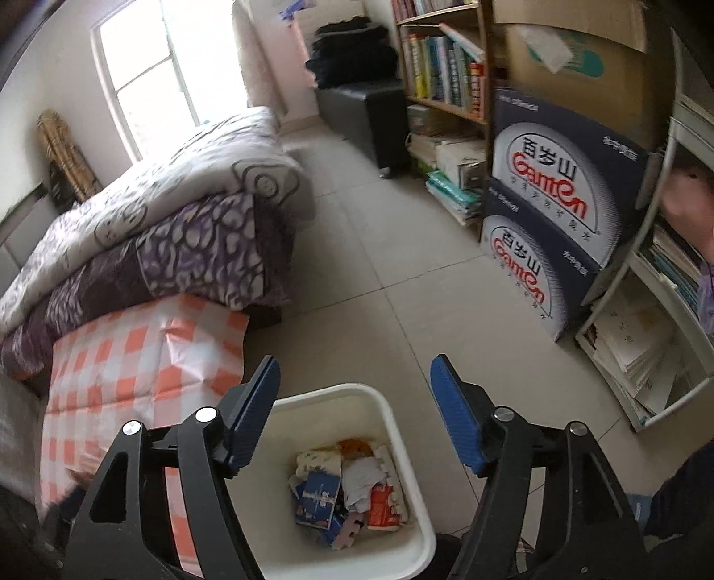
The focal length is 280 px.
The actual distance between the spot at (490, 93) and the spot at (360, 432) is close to 72.1 cm.
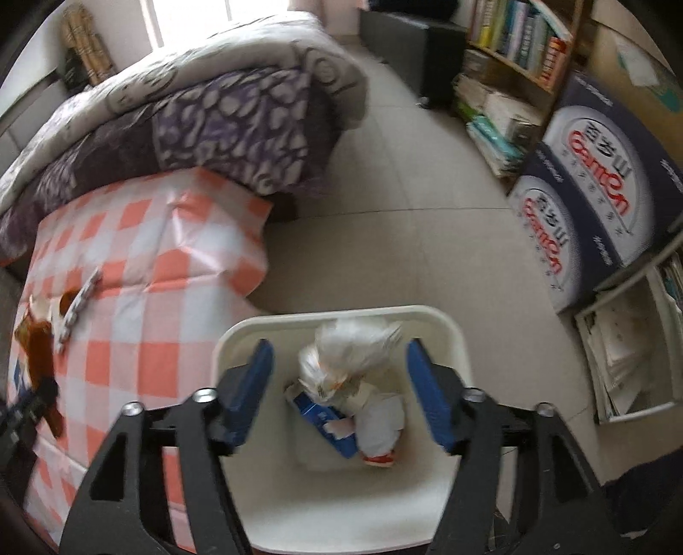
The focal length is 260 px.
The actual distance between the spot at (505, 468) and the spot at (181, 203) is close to 73.5 cm.
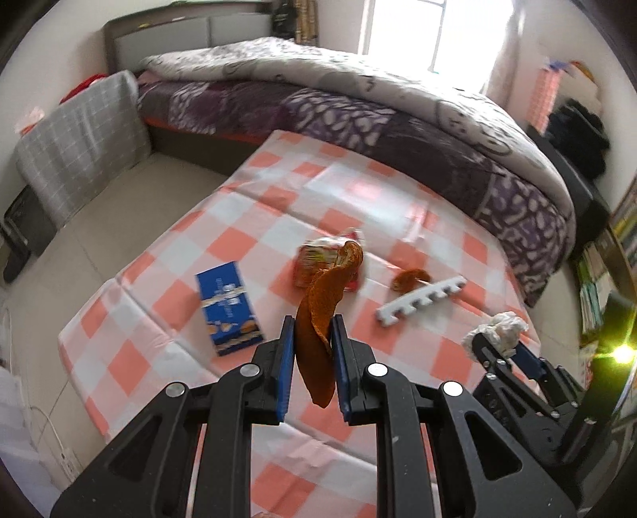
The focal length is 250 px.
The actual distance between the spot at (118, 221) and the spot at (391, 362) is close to 101.9 cm.
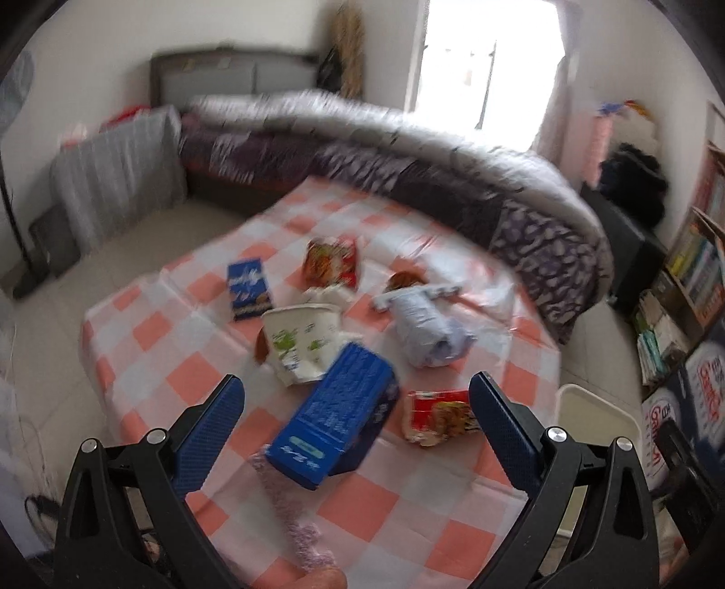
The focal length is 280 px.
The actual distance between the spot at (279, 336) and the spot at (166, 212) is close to 123.7 cm.
